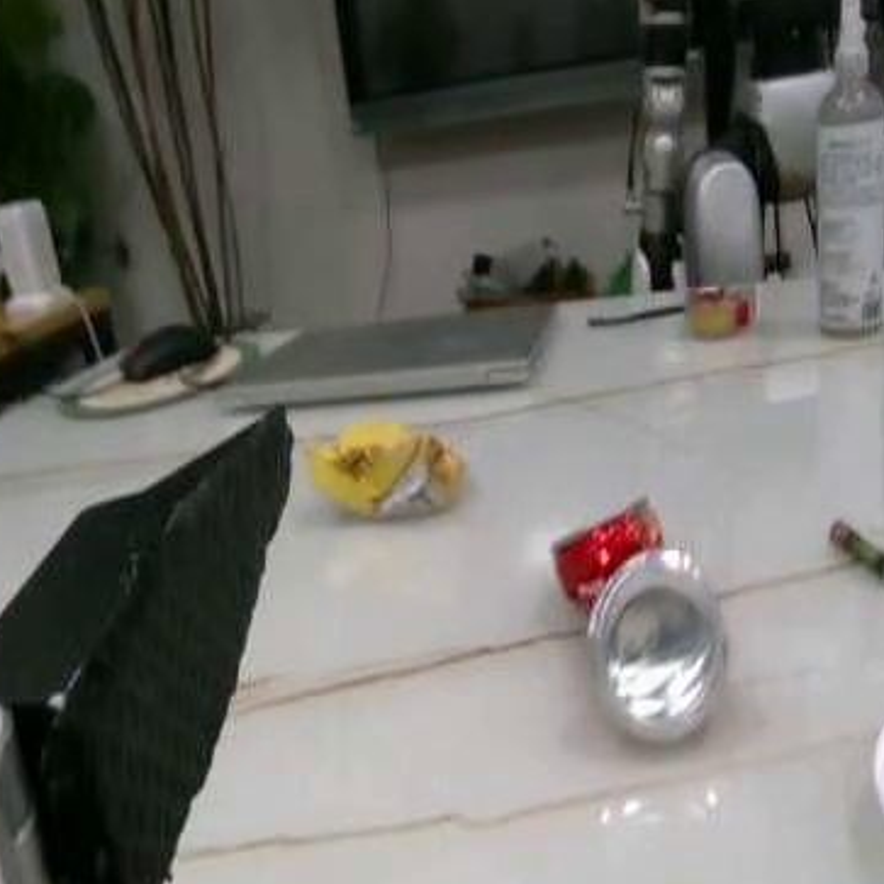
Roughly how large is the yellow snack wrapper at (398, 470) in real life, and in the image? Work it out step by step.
Actual size ≈ 10.0 cm
Endpoints: (312, 470), (463, 470)
Size in pixels = 463 − 312 = 151 px
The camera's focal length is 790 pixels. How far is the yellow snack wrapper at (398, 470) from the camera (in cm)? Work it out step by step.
Distance from the camera = focal length × actual size ÷ size in pixels = 790 × 10.0 ÷ 151 = 52.3 cm
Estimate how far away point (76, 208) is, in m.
2.645
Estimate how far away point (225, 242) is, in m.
2.571
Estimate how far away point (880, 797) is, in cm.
26.5
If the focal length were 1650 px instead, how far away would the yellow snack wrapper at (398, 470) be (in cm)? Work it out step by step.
Distance from the camera = focal length × actual size ÷ size in pixels = 1650 × 10.0 ÷ 151 = 109.3 cm
